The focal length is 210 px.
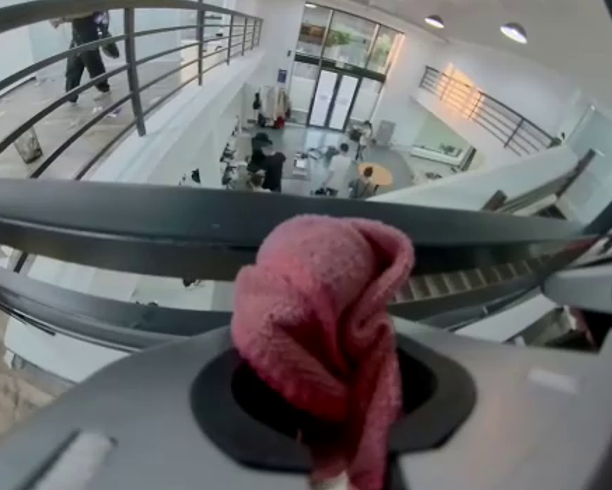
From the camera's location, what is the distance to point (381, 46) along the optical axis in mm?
4756

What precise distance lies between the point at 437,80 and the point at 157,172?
8.174 metres

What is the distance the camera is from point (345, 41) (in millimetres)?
4714

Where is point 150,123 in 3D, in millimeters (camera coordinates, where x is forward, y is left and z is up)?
(1170, 1133, 810)

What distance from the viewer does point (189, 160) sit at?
144.2 centimetres

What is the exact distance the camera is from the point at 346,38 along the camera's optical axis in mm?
4643

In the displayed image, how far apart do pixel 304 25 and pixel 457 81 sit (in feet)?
16.590

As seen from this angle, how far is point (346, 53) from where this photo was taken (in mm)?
5044

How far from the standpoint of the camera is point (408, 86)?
5591 millimetres

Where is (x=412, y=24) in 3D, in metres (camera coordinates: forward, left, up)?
(4.000, -3.361, 7.004)

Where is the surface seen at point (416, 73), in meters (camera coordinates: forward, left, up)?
(5.244, -3.834, 5.899)

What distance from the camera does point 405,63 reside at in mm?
5038

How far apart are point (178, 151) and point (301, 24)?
678.1 cm

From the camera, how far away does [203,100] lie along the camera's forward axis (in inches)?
55.40

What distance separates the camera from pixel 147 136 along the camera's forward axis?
1101mm
